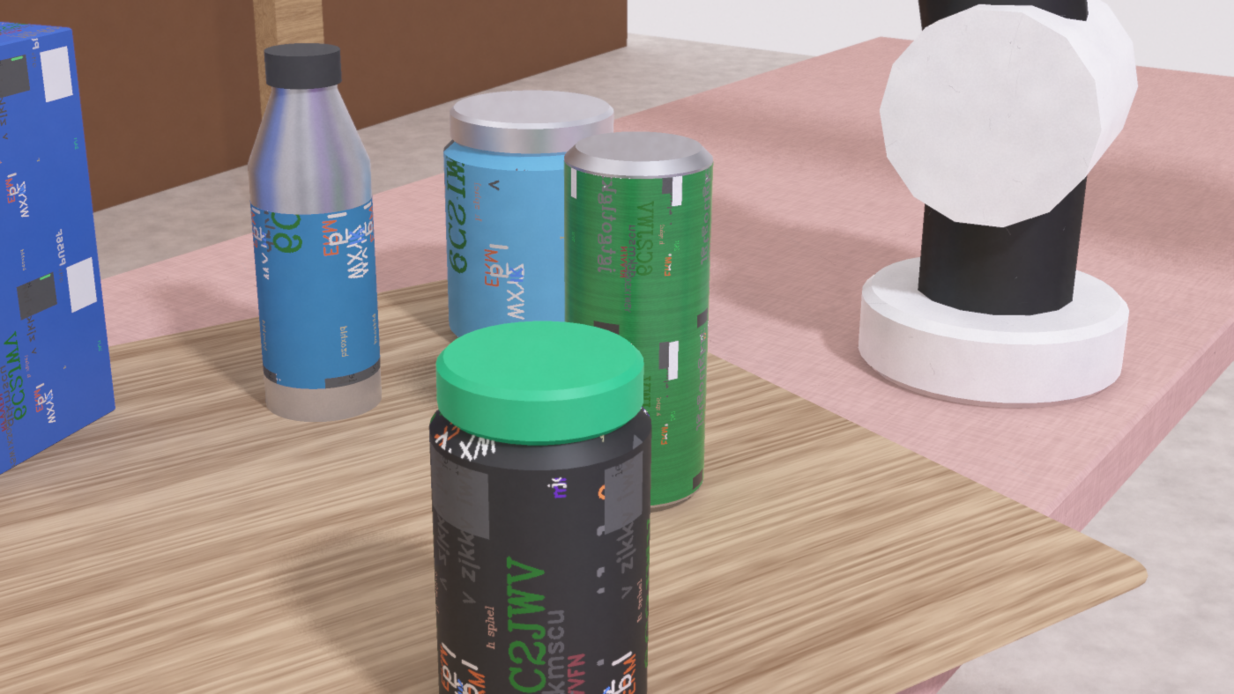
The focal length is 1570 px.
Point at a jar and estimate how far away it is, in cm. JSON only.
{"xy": [510, 203], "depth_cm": 69.7}
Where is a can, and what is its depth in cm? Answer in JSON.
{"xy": [647, 280], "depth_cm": 54.6}
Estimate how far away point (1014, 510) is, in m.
0.588
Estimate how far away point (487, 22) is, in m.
4.828
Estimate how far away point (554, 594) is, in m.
0.411
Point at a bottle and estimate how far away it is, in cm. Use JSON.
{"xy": [314, 243], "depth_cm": 63.2}
